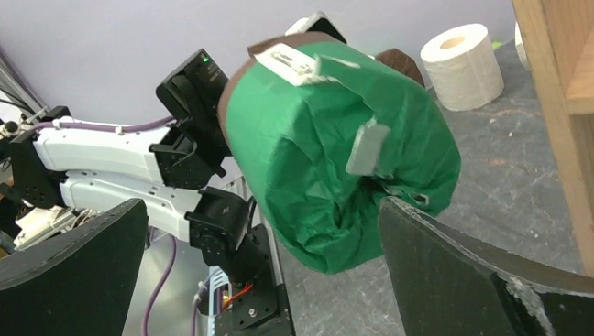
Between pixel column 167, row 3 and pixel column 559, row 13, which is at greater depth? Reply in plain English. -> Comparing pixel column 167, row 3 with pixel column 559, row 13, the object at greater depth is pixel column 167, row 3.
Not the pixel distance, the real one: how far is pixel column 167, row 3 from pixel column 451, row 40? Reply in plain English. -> From pixel column 167, row 3 to pixel column 451, row 40 it is 49.4 centimetres.
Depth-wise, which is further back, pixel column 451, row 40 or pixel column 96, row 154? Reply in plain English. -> Of pixel column 451, row 40 and pixel column 96, row 154, the more distant from the viewpoint is pixel column 451, row 40.
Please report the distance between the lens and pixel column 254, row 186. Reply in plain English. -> From the viewpoint of this photo, pixel column 254, row 186 is 19.7 centimetres away.
